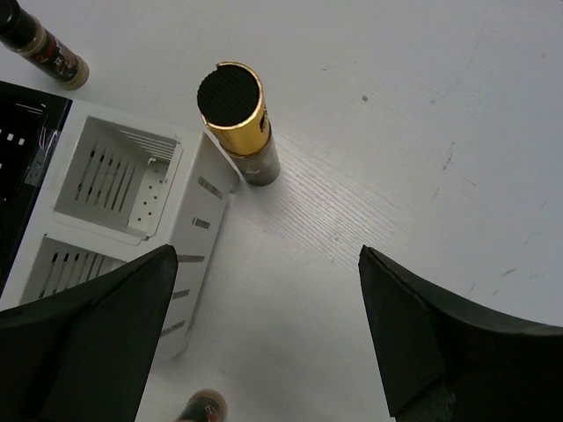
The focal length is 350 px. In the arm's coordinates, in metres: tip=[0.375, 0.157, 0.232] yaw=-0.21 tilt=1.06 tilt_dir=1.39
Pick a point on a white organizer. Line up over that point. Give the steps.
White organizer: at (134, 185)
Going straight down, the gripper lands at: (286, 268)
Error right in the picture ≈ -0.152 m
Error up in the picture ≈ 0.079 m
Picture right, in the arm's axes = (cos(yaw), sin(yaw)) = (cos(-0.21), sin(-0.21)) = (0.978, -0.208)
Picture up, in the arm's axes = (-sin(yaw), cos(yaw)) = (0.208, 0.978)
Move = error right × picture right + error up × picture up = -0.152 × (0.978, -0.208) + 0.079 × (0.208, 0.978) = (-0.132, 0.109) m
Target = tip + move = (0.375, 0.157) + (-0.132, 0.109) = (0.243, 0.266) m
Distance to move = √((-0.132)² + 0.109²) = 0.171 m
Already lined up (within 0.02 m)? 0.171 ≥ 0.02, so no
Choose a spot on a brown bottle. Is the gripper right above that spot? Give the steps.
Brown bottle: at (24, 35)
Going straight down, the gripper lands at: (286, 268)
Error right in the picture ≈ -0.240 m
Error up in the picture ≈ 0.206 m
Picture right, in the arm's axes = (cos(yaw), sin(yaw)) = (cos(-0.21), sin(-0.21)) = (0.978, -0.208)
Picture up, in the arm's axes = (-sin(yaw), cos(yaw)) = (0.208, 0.978)
Move = error right × picture right + error up × picture up = -0.240 × (0.978, -0.208) + 0.206 × (0.208, 0.978) = (-0.192, 0.251) m
Target = tip + move = (0.375, 0.157) + (-0.192, 0.251) = (0.183, 0.408) m
Distance to move = √((-0.192)² + 0.251²) = 0.316 m
Lined up (within 0.02 m)? 0.316 ≥ 0.02, so no
